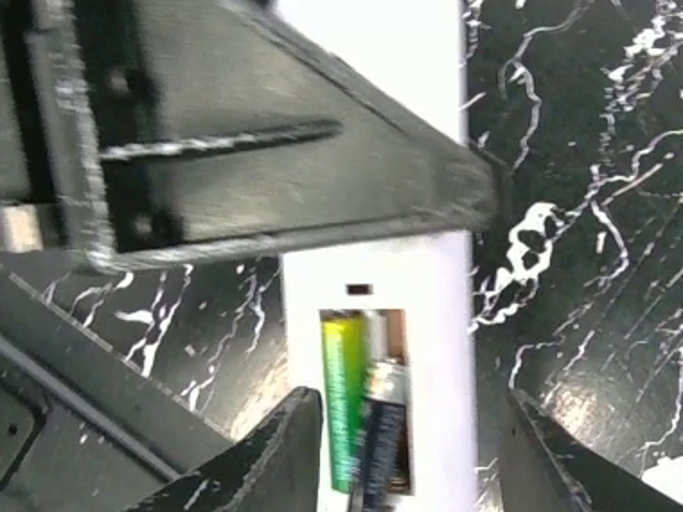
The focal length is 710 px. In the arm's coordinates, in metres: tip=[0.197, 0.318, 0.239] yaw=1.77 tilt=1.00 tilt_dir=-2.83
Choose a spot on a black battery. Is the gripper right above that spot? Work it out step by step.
Black battery: at (383, 408)
Going straight down, the gripper lands at: (423, 407)
Error right in the image: about -0.008 m
Error up in the image: about 0.000 m
Image right, in the arm's axes = (cos(yaw), sin(yaw)) = (cos(1.77), sin(1.77)) = (-0.198, 0.980)
Image up, in the arm's axes = (-sin(yaw), cos(yaw)) = (-0.980, -0.198)
Move = error right * image right + error up * image up = -0.008 * (-0.198, 0.980) + 0.000 * (-0.980, -0.198) = (0.002, -0.008) m
Target = tip + move = (0.197, 0.318) + (0.002, -0.008) = (0.199, 0.310) m
Length of the move = sqrt(0.002^2 + (-0.008)^2) = 0.008 m
Lined up (within 0.02 m)? 0.008 < 0.02, so yes
